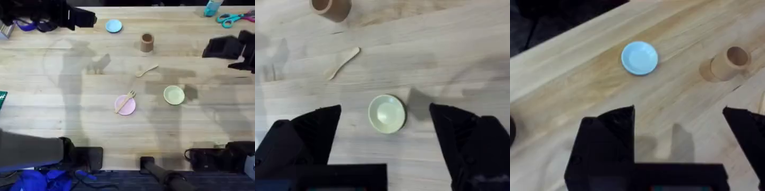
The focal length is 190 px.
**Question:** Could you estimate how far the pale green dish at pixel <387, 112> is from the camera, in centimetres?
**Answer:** 39.8 centimeters

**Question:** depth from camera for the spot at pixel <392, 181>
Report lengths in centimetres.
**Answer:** 41.1 centimeters

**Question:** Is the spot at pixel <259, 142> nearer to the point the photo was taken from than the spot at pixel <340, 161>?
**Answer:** nope

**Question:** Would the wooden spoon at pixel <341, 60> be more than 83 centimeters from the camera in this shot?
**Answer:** nope

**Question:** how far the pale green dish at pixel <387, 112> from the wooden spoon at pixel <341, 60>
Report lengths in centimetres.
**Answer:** 15.7 centimeters

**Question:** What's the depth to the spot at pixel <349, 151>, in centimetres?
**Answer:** 44.7 centimeters

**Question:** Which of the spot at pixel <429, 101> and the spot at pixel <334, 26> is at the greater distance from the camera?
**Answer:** the spot at pixel <334, 26>

